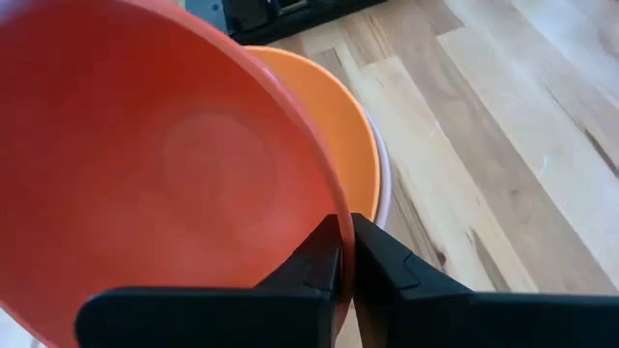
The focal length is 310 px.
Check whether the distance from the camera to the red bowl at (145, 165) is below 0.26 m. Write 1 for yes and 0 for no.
1
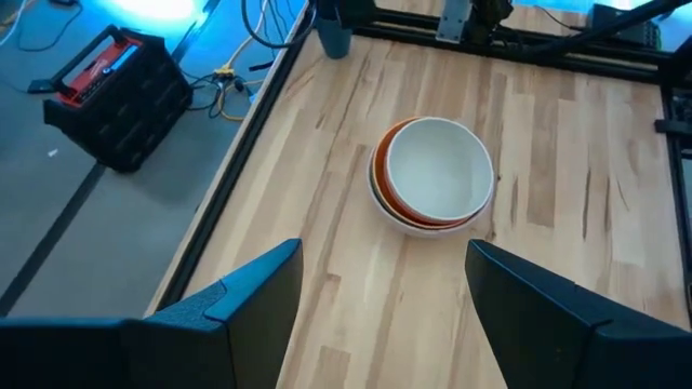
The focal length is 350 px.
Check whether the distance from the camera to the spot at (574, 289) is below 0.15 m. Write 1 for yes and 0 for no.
1
